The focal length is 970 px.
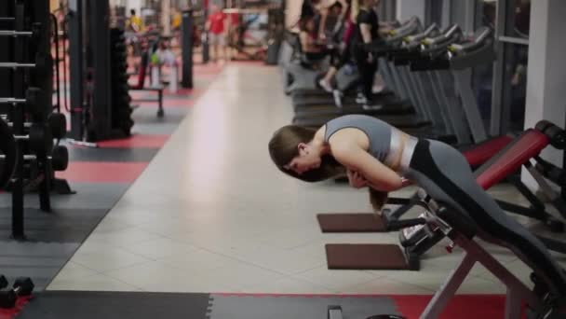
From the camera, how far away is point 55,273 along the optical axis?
5215mm

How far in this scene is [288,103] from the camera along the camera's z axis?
1349 centimetres

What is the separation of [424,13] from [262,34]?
9.41 metres

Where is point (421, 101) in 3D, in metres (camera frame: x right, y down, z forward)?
(1.42, -0.60, 9.90)

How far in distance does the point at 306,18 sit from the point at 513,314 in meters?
9.96

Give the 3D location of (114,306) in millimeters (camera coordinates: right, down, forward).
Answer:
(-808, 705, 4648)

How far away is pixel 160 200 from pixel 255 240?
1422mm

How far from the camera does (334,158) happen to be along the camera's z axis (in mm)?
3725

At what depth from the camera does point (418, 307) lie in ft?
15.3

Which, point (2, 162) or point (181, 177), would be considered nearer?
point (2, 162)

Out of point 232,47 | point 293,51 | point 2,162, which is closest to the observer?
point 2,162

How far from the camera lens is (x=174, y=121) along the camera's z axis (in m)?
11.6

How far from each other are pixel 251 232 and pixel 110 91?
13.7 ft

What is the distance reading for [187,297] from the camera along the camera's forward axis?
483 centimetres

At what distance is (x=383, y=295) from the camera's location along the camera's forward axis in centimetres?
487

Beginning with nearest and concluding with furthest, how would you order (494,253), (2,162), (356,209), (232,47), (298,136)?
(298,136) < (2,162) < (494,253) < (356,209) < (232,47)

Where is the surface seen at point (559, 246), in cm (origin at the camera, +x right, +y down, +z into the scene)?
(155, 49, 543)

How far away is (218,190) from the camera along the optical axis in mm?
7602

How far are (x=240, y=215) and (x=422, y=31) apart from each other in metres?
4.70

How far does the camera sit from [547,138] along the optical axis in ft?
18.1

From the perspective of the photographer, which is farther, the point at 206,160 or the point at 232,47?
the point at 232,47

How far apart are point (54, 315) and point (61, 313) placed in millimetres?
42

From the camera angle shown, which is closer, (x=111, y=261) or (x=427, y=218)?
(x=427, y=218)
